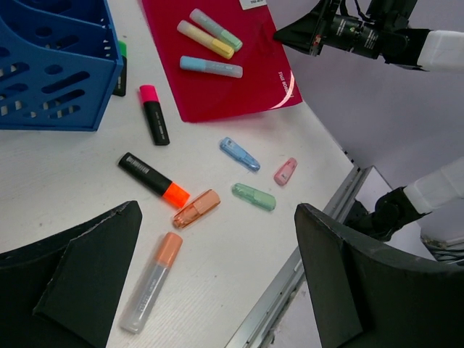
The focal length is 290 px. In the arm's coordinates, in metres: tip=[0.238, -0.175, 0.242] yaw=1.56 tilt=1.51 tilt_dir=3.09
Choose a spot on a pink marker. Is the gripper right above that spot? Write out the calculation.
Pink marker: at (283, 177)
Going straight down, the gripper lands at: (110, 293)
Gap right in the picture ~ 0.264 m
Gap up in the picture ~ 0.242 m
Picture right, in the arm's axes = (cos(yaw), sin(yaw)) = (cos(1.56), sin(1.56)) = (0.011, 1.000)
Picture up, in the arm's axes = (-sin(yaw), cos(yaw)) = (-1.000, 0.011)
Move = gap right * picture right + gap up * picture up = 0.264 * (0.011, 1.000) + 0.242 * (-1.000, 0.011) = (-0.239, 0.267) m
Goal = tip + move = (0.238, -0.175) + (-0.239, 0.267) = (-0.001, 0.092) m
Length of the move = sqrt((-0.239)**2 + 0.267**2) = 0.358 m
Lined up (within 0.02 m)? 0.358 >= 0.02, so no
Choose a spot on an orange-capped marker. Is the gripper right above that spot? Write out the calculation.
Orange-capped marker: at (139, 308)
Going straight down, the gripper lands at: (110, 293)
Gap right in the picture ~ 0.032 m
Gap up in the picture ~ -0.014 m
Picture right, in the arm's axes = (cos(yaw), sin(yaw)) = (cos(1.56), sin(1.56)) = (0.011, 1.000)
Picture up, in the arm's axes = (-sin(yaw), cos(yaw)) = (-1.000, 0.011)
Move = gap right * picture right + gap up * picture up = 0.032 * (0.011, 1.000) + (-0.014) * (-1.000, 0.011) = (0.014, 0.032) m
Goal = tip + move = (0.238, -0.175) + (0.014, 0.032) = (0.252, -0.143) m
Length of the move = sqrt(0.014**2 + 0.032**2) = 0.035 m
Lined up (within 0.02 m)? 0.035 >= 0.02, so no
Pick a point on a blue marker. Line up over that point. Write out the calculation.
Blue marker: at (228, 145)
Going straight down, the gripper lands at: (110, 293)
Gap right in the picture ~ 0.138 m
Gap up in the picture ~ 0.262 m
Picture right, in the arm's axes = (cos(yaw), sin(yaw)) = (cos(1.56), sin(1.56)) = (0.011, 1.000)
Picture up, in the arm's axes = (-sin(yaw), cos(yaw)) = (-1.000, 0.011)
Move = gap right * picture right + gap up * picture up = 0.138 * (0.011, 1.000) + 0.262 * (-1.000, 0.011) = (-0.260, 0.141) m
Goal = tip + move = (0.238, -0.175) + (-0.260, 0.141) = (-0.022, -0.034) m
Length of the move = sqrt((-0.260)**2 + 0.141**2) = 0.296 m
Already lined up (within 0.02 m)? 0.296 >= 0.02, so no
